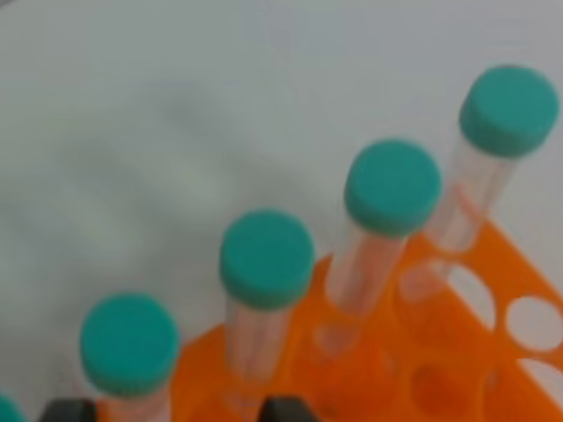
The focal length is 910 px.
the teal screw cap at x=268, y=245 real width: 0.020 meters
the teal screw cap at x=268, y=245 z-depth: 0.194 meters
measured depth of the test tube at x=130, y=335: 0.183 meters
